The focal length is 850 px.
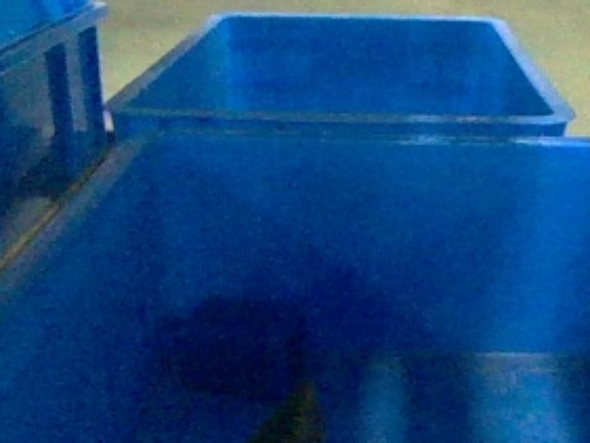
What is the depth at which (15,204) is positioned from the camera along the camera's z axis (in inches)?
30.96

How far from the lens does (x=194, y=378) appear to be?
55.1 centimetres

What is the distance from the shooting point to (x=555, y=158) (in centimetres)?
51.8

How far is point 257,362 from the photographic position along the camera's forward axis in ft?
1.750

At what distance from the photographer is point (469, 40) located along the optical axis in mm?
927

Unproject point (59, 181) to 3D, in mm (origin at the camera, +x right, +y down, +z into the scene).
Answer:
(-230, -39, 889)

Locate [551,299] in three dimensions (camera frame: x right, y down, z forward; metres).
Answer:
(0.169, 0.052, 0.548)

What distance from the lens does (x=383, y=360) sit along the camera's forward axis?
0.573m

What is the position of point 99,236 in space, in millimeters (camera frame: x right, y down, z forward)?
(-96, 8, 445)

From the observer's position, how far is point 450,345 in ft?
1.876

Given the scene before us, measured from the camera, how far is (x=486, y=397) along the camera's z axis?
1.739 ft

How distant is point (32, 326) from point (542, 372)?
330 millimetres

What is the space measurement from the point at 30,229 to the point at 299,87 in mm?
336

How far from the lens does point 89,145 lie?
956 mm
